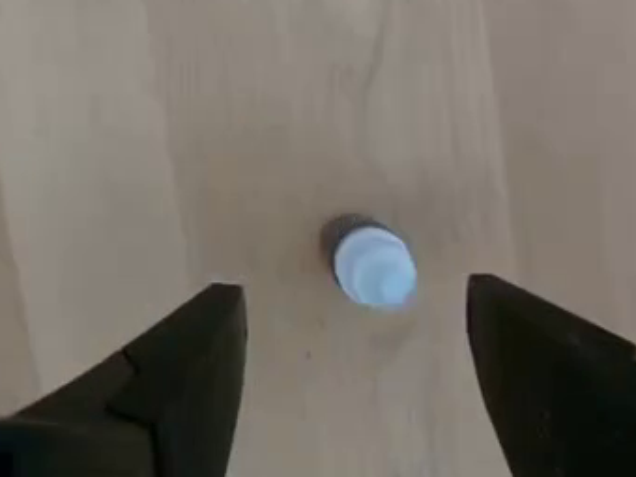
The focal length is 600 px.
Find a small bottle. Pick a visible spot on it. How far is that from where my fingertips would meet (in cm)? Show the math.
Where the fingertips would meet: pixel (360, 297), depth ≈ 10.9 cm
Small bottle: pixel (365, 249), depth ≈ 13.0 cm
Ahead = object depth - fingertip depth = 13.0 - 10.9 = 2.1 cm
Right of the fingertips ≈ 0.3 cm
Down from the fingertips ≈ -0.7 cm
Distance = √(ahead² + right² + down²) = √(2.1² + 0.3² + (-0.7)²) = 2.2 cm
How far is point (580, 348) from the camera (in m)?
0.073
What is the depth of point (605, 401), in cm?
6.5
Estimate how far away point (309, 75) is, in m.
0.161
